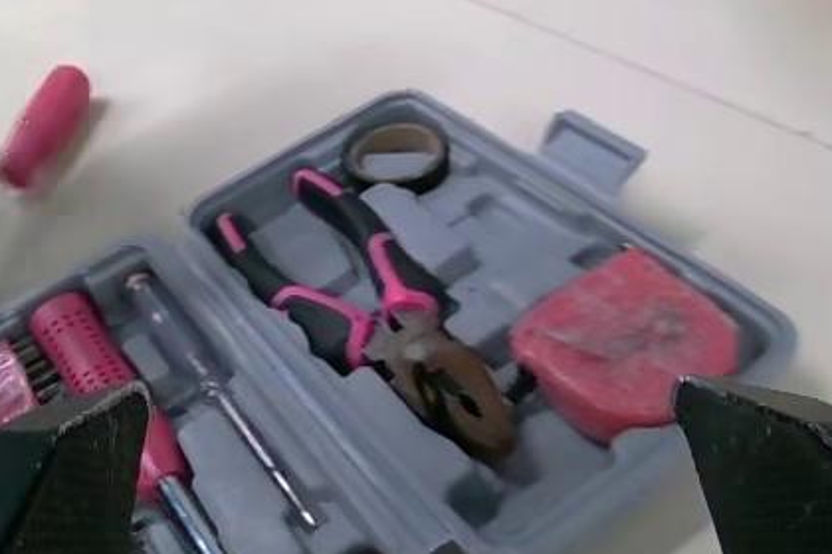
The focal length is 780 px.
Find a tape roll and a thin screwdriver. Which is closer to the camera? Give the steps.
Tape roll: at (379, 155), depth ≈ 32.7 cm
Thin screwdriver: at (177, 341), depth ≈ 27.5 cm
Comparison: 27.5 < 32.7
Closer: thin screwdriver
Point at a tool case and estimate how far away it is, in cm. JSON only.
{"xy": [516, 222], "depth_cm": 28.6}
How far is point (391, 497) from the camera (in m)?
0.216
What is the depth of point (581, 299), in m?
0.245
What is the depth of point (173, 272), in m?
0.287
